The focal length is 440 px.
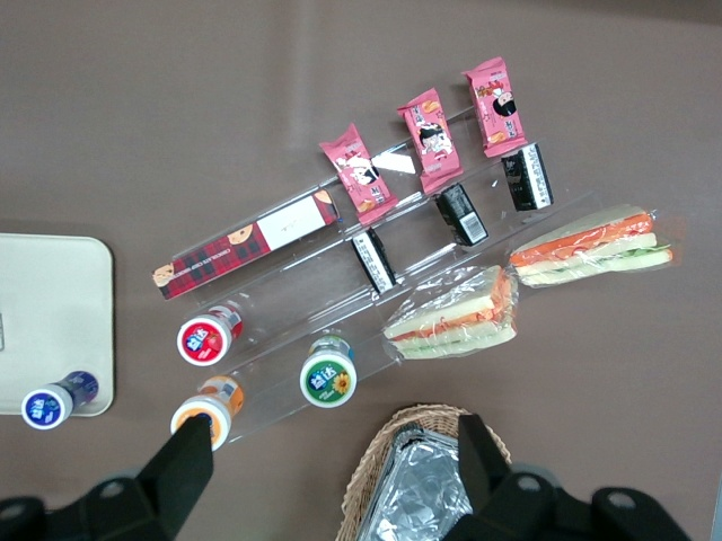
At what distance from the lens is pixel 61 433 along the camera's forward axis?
0.652 metres

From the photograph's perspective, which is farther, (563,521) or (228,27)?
(228,27)

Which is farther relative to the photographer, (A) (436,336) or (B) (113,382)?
(B) (113,382)

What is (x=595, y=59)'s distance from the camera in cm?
63.3

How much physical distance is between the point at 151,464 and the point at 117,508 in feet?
0.063

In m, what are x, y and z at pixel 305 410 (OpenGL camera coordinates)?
(-0.093, -0.214, -0.664)

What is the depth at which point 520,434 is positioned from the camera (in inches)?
26.80

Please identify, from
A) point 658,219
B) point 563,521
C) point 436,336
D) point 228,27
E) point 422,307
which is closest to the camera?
point 563,521

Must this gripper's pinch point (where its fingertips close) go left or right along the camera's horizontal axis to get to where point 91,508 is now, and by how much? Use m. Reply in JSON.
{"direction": "left", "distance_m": 0.048}

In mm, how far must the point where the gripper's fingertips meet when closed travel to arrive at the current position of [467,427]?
49

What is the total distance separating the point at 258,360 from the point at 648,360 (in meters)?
0.604

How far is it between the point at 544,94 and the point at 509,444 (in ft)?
1.766

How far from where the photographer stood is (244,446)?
26.23 inches

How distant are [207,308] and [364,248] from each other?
0.912 ft

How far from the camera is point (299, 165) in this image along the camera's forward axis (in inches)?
24.82

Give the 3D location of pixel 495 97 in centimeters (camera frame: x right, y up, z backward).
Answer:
(17.0, 22.8, -56.8)

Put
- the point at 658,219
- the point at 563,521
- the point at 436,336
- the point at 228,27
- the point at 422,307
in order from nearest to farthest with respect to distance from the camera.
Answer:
the point at 563,521, the point at 436,336, the point at 422,307, the point at 228,27, the point at 658,219

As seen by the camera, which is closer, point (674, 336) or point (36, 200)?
point (36, 200)

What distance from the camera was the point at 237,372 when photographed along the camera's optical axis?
64.2 cm

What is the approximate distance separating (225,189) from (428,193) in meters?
0.292

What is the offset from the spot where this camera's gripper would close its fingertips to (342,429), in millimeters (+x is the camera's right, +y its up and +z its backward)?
(-27, -192, -514)

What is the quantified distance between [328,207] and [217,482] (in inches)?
18.46

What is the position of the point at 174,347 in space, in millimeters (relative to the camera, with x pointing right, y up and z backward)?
(-287, -115, -647)

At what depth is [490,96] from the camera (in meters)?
0.567

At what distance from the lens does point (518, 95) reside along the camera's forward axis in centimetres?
63.4

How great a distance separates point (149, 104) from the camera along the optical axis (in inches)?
24.21

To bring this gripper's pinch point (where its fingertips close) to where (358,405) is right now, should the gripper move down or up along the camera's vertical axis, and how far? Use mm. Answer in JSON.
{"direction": "down", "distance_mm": 153}
